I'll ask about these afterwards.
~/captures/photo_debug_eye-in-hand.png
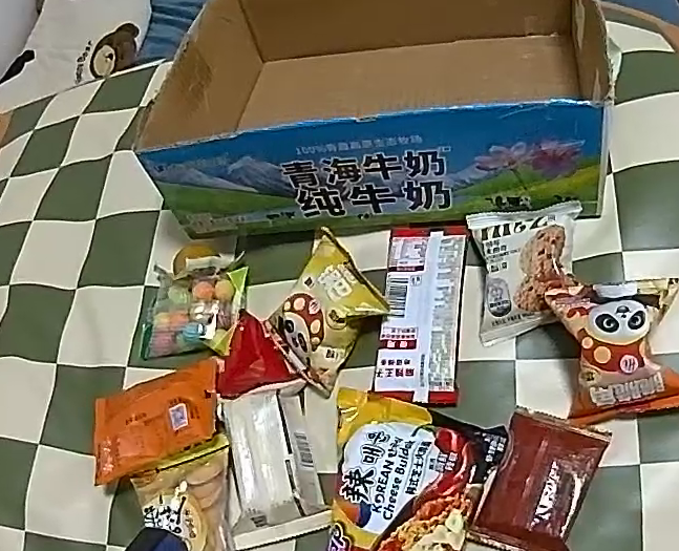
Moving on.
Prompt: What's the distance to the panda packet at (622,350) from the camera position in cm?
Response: 35.4

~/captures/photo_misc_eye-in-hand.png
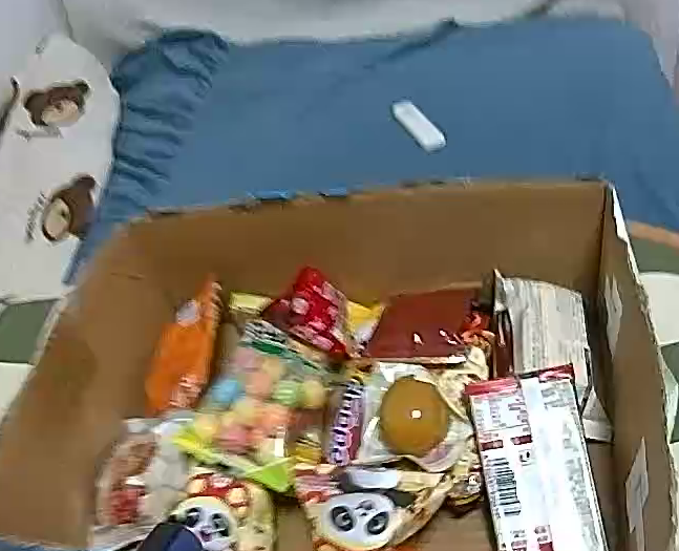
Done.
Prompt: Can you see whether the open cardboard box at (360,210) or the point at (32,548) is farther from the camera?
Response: open cardboard box at (360,210)

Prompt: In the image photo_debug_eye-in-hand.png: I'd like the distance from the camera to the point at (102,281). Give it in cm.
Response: 55.5

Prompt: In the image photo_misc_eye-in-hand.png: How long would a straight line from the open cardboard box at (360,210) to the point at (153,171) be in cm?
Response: 97.7

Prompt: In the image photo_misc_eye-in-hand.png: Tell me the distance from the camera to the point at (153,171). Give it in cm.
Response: 127.6

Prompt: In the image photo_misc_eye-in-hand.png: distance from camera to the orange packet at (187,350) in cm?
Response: 40.3

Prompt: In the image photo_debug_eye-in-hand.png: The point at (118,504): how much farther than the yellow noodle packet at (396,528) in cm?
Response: 8.7

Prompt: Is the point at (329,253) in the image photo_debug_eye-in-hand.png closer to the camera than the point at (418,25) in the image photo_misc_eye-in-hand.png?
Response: yes

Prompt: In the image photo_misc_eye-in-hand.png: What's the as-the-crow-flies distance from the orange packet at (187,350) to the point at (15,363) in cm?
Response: 19.9

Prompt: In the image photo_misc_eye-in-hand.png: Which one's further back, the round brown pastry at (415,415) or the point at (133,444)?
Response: point at (133,444)

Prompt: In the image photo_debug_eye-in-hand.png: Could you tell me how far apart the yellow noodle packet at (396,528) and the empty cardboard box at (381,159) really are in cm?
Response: 23.5

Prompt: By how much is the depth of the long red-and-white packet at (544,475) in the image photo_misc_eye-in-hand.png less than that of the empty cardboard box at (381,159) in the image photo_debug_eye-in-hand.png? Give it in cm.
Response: 13.7

